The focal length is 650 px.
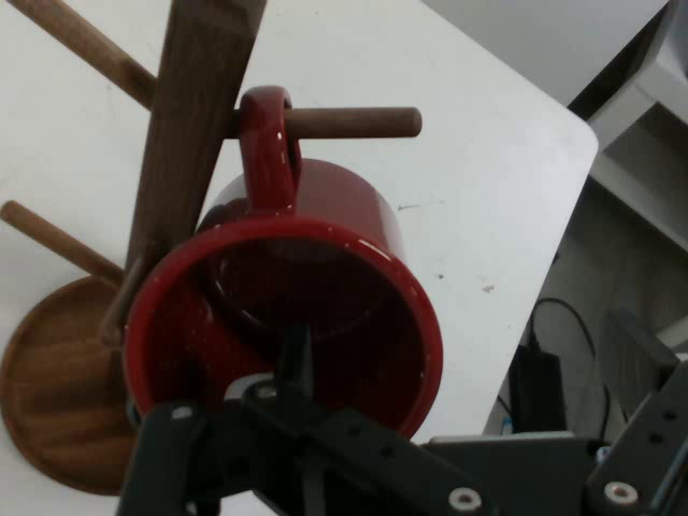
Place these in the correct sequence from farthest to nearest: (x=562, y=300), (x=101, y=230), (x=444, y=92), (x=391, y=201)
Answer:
(x=562, y=300), (x=444, y=92), (x=391, y=201), (x=101, y=230)

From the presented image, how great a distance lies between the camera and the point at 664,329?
133.2cm

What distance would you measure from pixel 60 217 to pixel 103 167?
0.053 meters

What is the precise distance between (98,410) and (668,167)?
4.099 ft

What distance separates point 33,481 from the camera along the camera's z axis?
37.3 centimetres

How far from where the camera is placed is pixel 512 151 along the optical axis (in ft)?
2.137

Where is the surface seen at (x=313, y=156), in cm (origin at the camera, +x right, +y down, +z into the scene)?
(-2.7, -8.6, 55.4)

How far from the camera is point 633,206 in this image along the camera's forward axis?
1.230 m

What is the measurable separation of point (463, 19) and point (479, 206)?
593mm

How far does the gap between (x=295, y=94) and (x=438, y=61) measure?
179mm

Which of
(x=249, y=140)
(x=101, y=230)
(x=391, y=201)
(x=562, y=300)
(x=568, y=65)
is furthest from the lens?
(x=562, y=300)

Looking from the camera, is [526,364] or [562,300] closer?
[526,364]

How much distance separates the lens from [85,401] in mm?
398

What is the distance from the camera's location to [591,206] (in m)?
1.480

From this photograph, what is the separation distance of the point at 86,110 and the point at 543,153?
0.433 meters

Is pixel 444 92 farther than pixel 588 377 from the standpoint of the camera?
No

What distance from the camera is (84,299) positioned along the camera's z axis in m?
0.418

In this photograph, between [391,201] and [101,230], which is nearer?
[101,230]

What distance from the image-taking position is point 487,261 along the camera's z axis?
22.34 inches

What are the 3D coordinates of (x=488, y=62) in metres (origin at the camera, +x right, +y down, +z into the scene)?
(0.156, -0.210, 0.707)

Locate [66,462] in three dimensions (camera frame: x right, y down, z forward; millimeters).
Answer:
(-162, 120, 381)

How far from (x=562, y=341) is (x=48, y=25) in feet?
3.959

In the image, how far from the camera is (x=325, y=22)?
2.115 feet
